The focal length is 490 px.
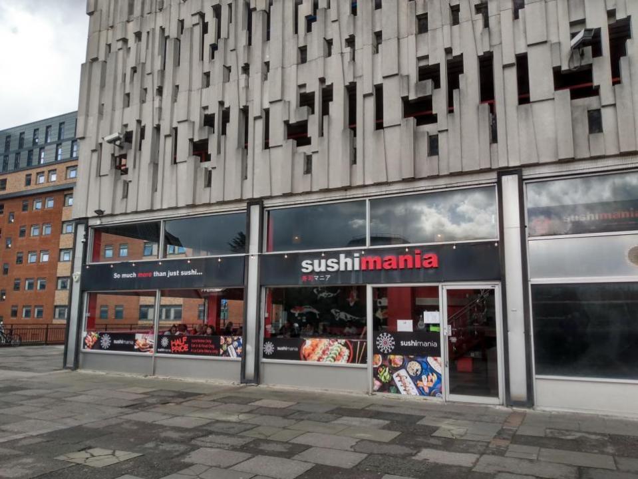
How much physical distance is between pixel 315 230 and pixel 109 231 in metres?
7.57

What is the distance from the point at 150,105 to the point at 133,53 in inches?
85.1

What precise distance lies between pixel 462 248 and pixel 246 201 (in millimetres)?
5804

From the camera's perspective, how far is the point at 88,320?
1557 cm

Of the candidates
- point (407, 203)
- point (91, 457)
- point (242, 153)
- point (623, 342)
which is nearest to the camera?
point (91, 457)

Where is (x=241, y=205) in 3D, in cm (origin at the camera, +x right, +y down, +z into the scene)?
(-207, -92, 1327)

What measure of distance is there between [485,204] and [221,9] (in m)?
9.92

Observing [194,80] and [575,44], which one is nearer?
[575,44]

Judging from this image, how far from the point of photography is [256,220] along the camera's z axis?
508 inches

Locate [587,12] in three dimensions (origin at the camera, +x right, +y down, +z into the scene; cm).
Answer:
(529, -447, 976)

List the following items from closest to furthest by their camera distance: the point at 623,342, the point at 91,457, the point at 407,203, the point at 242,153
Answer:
1. the point at 91,457
2. the point at 623,342
3. the point at 407,203
4. the point at 242,153

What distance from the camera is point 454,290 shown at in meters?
10.4

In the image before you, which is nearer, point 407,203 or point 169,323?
point 407,203

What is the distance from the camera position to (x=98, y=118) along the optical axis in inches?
642

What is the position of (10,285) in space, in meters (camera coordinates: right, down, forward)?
(-35.48, 5.33, 56.94)

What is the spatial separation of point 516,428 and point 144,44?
1504 cm

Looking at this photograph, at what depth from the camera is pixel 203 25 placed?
15055 mm

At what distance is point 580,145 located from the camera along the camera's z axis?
9422mm

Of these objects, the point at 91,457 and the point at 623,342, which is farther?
the point at 623,342

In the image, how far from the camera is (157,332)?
13984 mm

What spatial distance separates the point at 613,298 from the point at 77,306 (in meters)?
14.6

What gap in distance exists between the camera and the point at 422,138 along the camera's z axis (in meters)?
10.9

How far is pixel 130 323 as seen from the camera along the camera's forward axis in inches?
593
